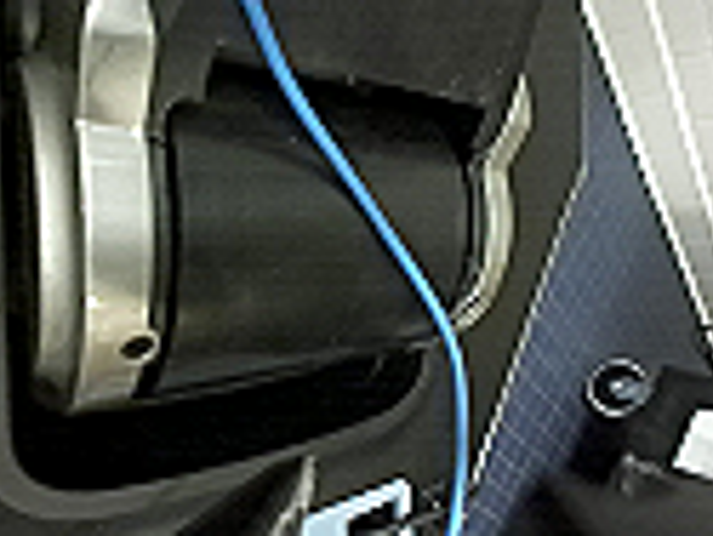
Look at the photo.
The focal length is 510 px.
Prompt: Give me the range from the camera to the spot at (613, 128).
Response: About 105.5 cm.

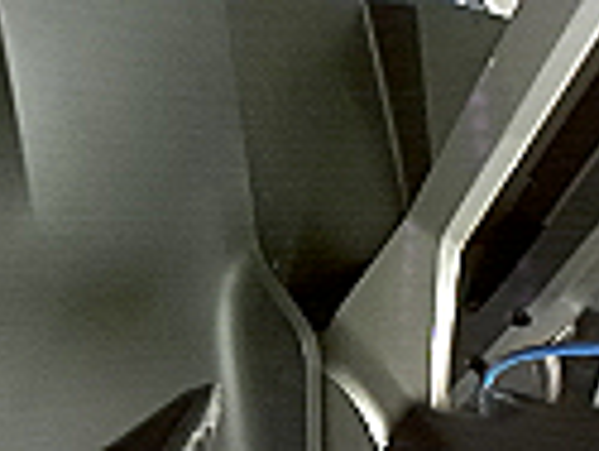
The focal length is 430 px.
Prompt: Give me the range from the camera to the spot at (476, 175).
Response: About 19.6 cm.

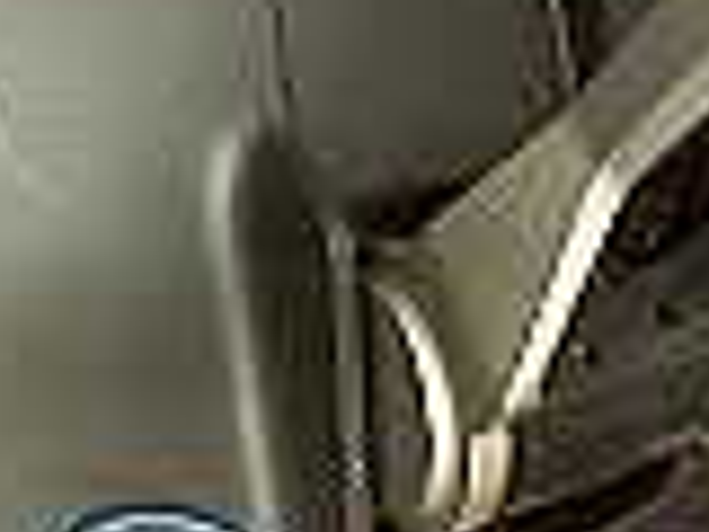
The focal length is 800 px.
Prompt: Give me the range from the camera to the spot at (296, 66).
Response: About 37.8 cm.

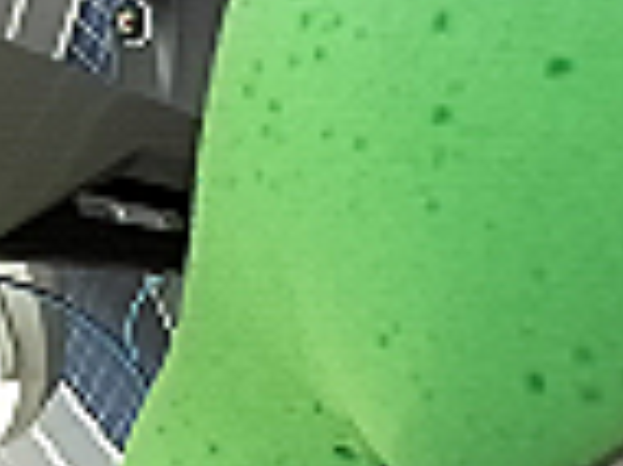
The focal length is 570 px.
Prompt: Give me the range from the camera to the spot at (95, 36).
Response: About 89.9 cm.

